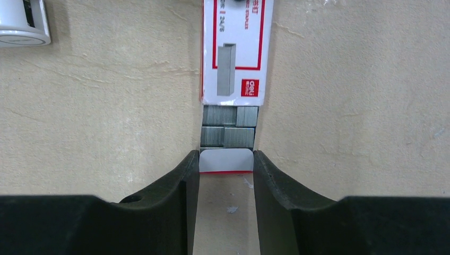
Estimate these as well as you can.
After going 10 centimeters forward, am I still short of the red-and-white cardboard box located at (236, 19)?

No

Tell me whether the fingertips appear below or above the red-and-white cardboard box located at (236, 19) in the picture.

Below

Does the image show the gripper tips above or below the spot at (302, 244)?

Above

